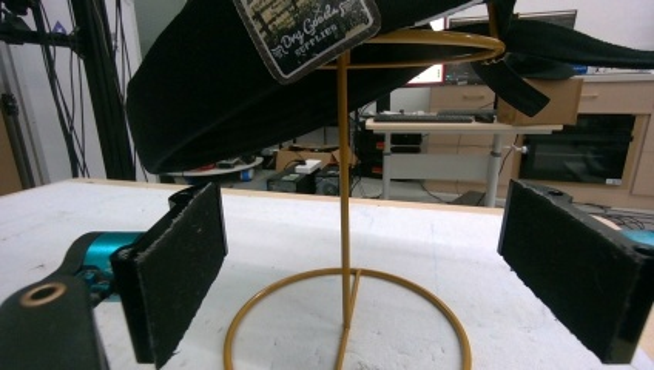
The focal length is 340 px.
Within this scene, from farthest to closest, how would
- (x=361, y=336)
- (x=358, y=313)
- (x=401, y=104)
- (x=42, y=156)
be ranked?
1. (x=401, y=104)
2. (x=42, y=156)
3. (x=358, y=313)
4. (x=361, y=336)

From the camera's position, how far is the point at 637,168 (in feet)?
7.150

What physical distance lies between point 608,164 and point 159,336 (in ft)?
9.639

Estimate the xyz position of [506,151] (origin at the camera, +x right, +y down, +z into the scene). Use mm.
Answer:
(1287, -233, 2387)

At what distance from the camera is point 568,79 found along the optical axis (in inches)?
51.62

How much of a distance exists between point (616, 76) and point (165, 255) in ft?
9.216

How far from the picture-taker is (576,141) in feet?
7.533

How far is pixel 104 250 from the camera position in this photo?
0.070 metres

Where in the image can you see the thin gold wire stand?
(344,232)

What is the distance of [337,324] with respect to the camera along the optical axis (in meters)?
0.239

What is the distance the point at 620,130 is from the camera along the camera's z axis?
7.166ft

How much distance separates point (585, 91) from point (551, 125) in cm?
117.8

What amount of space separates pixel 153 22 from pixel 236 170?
1304 millimetres

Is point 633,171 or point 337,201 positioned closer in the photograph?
point 337,201

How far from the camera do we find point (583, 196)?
2.333m

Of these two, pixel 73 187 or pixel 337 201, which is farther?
pixel 73 187

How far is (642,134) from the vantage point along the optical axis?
212.7cm

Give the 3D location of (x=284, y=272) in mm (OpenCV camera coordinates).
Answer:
(-39, 81, 311)
